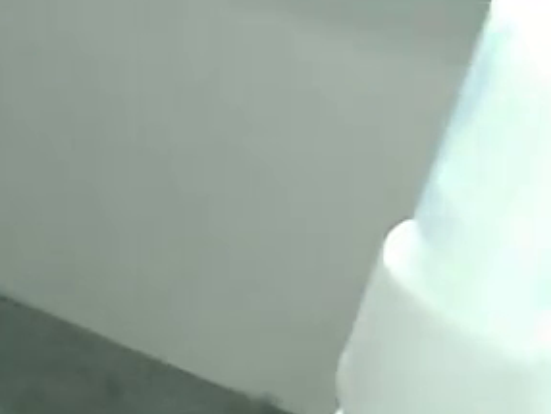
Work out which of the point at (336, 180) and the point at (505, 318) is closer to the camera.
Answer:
The point at (505, 318) is nearer the lens.
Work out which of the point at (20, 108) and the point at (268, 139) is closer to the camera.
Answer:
The point at (268, 139) is nearer the lens.
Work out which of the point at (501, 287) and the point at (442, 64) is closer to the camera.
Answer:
The point at (501, 287) is nearer the lens.
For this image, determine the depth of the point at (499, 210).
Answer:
Roughly 7.7 cm from the viewpoint.
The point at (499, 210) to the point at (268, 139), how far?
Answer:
34.6 cm
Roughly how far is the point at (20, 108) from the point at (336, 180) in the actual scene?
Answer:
Straight line: 18.8 cm.
